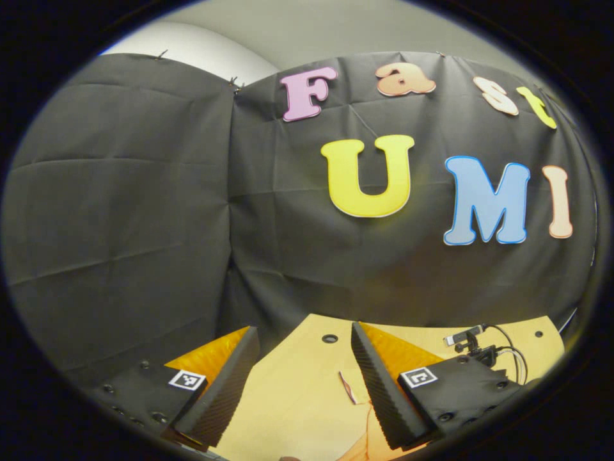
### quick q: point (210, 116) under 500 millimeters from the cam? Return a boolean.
False

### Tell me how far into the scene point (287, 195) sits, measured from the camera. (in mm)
825

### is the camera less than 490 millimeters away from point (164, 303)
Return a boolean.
False

